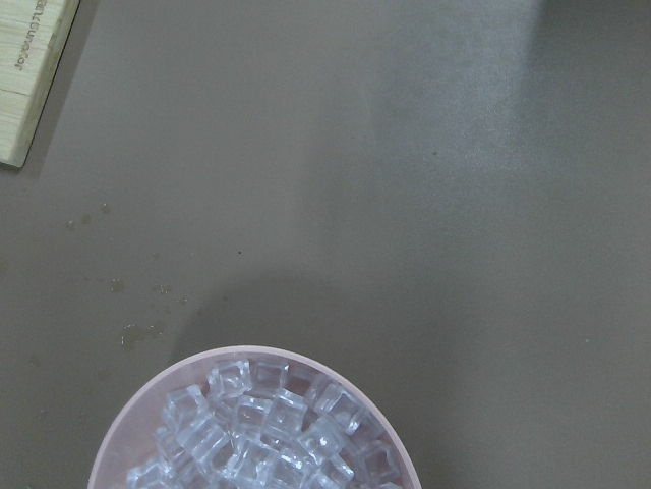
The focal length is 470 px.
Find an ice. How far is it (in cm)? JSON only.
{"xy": [338, 402], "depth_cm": 27.1}
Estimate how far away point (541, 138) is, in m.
0.35
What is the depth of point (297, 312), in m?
0.37
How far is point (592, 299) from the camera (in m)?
0.33
